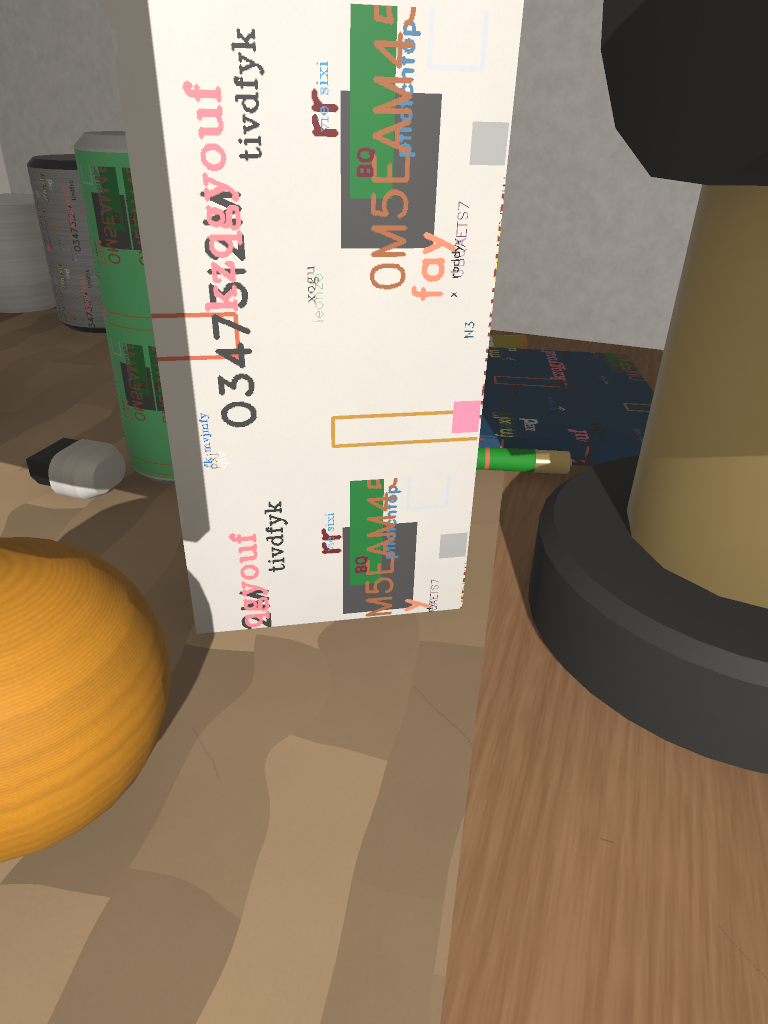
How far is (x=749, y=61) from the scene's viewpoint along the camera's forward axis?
130mm

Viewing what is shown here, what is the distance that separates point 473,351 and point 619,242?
120.39 inches

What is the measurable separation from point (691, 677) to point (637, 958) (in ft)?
0.208

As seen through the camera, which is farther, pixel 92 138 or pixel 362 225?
pixel 92 138

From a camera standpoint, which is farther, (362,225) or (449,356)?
(449,356)

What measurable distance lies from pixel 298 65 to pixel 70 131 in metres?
4.999

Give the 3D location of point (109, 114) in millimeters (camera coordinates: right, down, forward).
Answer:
(-1578, -2285, 4009)

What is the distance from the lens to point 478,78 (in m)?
0.156

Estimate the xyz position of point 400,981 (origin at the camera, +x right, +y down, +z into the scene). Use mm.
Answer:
(3, 90, 134)

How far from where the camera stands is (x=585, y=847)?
16.1 centimetres

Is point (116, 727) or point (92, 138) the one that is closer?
point (116, 727)

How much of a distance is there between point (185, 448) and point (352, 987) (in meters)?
0.129

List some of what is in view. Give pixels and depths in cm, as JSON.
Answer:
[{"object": "plug", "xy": [78, 467], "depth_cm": 28.0}]

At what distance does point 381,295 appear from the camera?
176 millimetres

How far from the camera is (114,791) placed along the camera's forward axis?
0.144 metres

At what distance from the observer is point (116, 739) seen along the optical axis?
138 mm

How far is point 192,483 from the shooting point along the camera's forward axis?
192 millimetres

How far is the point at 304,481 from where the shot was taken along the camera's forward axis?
19.8 centimetres
